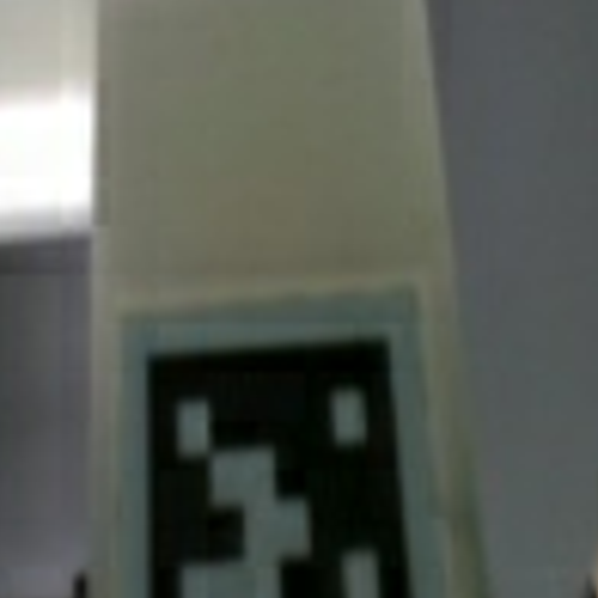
> is the camera less than 8 in away from the spot at (x=546, y=320)
Return a boolean.
false
> is the camera less than 8.7 in away from the spot at (x=509, y=155)
Return a boolean.
false
> is the camera less than 20 in away from the spot at (x=70, y=15)
Return a boolean.
true
> is the camera less than 20 in away from the spot at (x=27, y=479)
Return a boolean.
true
> is the camera less than 9.4 in away from the spot at (x=582, y=430)
Return a boolean.
false
> is the camera less than 20 in away from the spot at (x=76, y=356)
Return a boolean.
true
> Say how far the spot at (x=546, y=320) is from the spot at (x=582, y=430). [inches] Roughly is fine.
roughly 2 in
> how far between the spot at (x=527, y=369) and the spot at (x=509, y=155)
[inches] Roughly is fine.
roughly 3 in
